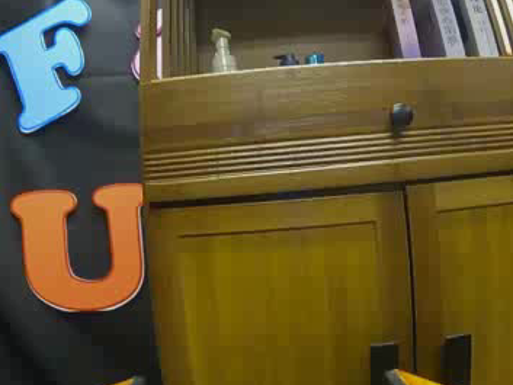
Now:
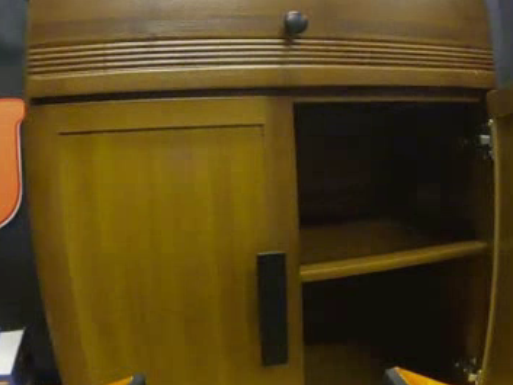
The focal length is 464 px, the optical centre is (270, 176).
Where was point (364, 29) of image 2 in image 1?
[468, 113]
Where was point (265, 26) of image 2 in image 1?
[371, 121]
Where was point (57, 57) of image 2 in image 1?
[172, 162]
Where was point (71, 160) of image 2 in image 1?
[192, 260]
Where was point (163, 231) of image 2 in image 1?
[281, 325]
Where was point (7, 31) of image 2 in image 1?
[121, 116]
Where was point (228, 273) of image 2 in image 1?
[343, 361]
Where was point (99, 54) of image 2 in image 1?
[212, 159]
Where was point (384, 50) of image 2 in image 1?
[491, 132]
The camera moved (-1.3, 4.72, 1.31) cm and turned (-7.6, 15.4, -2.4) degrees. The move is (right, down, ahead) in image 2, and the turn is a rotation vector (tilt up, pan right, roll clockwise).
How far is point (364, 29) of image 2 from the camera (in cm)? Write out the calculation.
Same point in image 1: (468, 113)
Lens distortion: too large to triangulate
Estimated depth ≈ 47.9 cm
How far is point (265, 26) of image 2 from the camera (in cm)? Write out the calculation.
Same point in image 1: (371, 121)
Lens distortion: too large to triangulate
Estimated depth ≈ 45.3 cm
